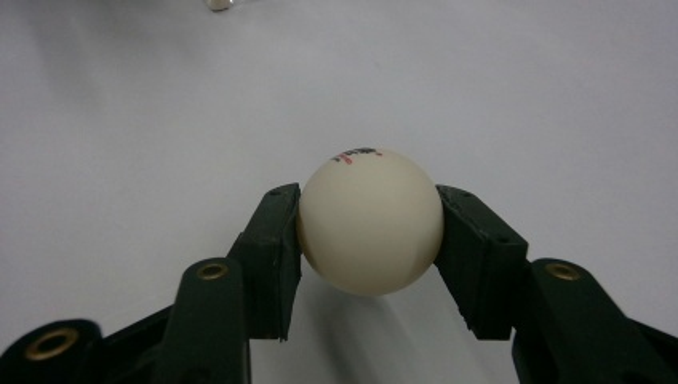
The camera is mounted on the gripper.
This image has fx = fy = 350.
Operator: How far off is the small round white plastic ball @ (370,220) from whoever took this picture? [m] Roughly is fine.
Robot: Maybe 0.07 m.
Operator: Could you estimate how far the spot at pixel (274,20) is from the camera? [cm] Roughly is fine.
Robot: The depth is 20 cm.
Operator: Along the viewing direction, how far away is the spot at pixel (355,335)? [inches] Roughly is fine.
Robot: Looks like 5 in.
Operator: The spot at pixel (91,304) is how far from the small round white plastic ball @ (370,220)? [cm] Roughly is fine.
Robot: Estimated: 11 cm.
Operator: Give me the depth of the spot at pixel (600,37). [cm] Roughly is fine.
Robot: About 22 cm from the camera.
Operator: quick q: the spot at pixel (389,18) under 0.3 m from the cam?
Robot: yes
